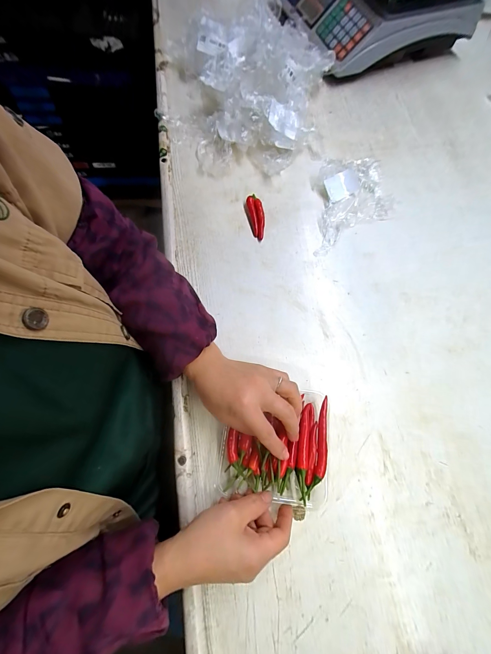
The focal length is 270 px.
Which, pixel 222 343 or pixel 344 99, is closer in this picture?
pixel 222 343

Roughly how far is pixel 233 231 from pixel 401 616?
53.2cm

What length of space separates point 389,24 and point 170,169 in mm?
473

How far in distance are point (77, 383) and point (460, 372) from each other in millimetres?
461

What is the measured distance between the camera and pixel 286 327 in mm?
396

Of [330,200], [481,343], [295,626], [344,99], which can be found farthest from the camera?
[344,99]

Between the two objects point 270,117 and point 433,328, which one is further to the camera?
point 270,117

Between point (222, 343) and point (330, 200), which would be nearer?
point (222, 343)

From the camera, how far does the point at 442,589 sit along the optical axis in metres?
0.303

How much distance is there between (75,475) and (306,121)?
1.965ft

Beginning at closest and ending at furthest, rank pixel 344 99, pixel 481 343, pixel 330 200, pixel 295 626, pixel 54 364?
1. pixel 54 364
2. pixel 295 626
3. pixel 481 343
4. pixel 330 200
5. pixel 344 99

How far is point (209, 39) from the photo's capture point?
0.531 metres

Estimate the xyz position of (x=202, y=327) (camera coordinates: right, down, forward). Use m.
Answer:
(-0.049, 0.001, 0.312)

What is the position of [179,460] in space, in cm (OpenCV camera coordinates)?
(-7.7, 15.5, 31.9)

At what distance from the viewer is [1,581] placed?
0.524ft

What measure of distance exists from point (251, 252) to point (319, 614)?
1.490ft

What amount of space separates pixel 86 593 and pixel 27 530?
91 millimetres

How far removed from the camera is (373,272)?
427 millimetres

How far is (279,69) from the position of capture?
0.454 meters

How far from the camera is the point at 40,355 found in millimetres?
182

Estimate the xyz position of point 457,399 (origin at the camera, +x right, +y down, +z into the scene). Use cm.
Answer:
(28.5, 9.8, 36.7)

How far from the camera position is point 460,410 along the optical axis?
0.363 meters

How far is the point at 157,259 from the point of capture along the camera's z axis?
1.059ft
